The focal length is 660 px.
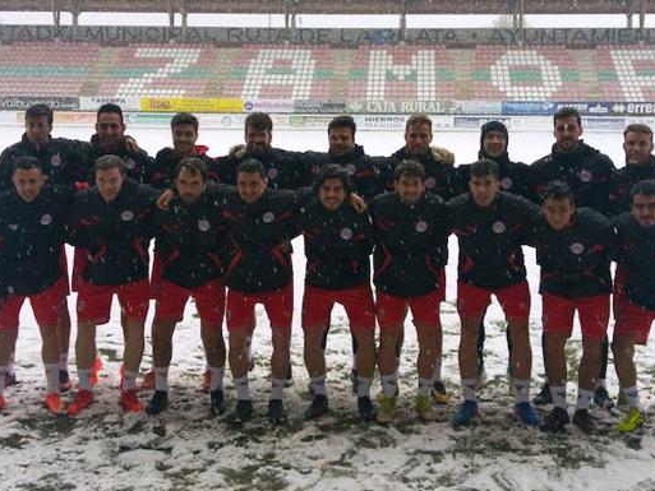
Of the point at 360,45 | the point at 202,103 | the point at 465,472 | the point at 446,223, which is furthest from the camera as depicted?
the point at 360,45

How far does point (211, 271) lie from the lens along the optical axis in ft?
14.7

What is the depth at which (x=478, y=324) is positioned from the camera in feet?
14.2

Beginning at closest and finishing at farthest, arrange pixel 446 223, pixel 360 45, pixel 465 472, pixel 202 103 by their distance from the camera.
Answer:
1. pixel 465 472
2. pixel 446 223
3. pixel 202 103
4. pixel 360 45

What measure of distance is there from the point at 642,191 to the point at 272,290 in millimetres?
2416

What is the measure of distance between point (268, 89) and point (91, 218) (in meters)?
30.4

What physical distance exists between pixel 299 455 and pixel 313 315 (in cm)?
95

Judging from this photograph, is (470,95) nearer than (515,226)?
No

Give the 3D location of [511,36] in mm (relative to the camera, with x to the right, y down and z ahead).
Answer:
(10413, -11861, 36832)

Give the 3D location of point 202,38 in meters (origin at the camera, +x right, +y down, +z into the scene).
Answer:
(-7.28, -12.06, 38.63)

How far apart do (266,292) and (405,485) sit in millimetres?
1524

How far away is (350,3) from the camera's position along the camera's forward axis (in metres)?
34.9

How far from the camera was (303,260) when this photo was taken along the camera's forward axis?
8645 millimetres

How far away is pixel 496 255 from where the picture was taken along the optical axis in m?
4.19

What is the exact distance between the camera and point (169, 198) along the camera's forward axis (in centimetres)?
438

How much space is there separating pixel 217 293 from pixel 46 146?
180 centimetres

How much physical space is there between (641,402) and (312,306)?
95.7 inches

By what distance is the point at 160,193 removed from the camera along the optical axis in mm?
4569

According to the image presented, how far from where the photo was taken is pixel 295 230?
4371mm

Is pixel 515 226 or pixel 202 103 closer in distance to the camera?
pixel 515 226

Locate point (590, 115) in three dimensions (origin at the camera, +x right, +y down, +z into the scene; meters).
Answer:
(11.43, -5.66, 28.13)

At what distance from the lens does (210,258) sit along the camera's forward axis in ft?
14.6

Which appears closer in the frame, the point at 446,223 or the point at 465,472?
the point at 465,472
